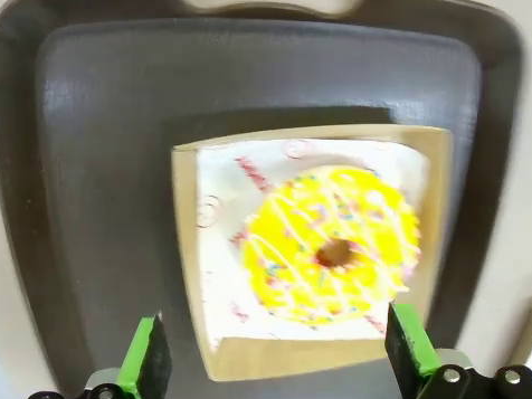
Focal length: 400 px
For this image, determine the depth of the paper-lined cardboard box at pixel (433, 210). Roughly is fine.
21 centimeters.
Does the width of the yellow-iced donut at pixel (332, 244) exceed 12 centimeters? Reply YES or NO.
NO.
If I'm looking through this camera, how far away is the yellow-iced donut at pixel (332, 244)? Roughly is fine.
20 centimeters.
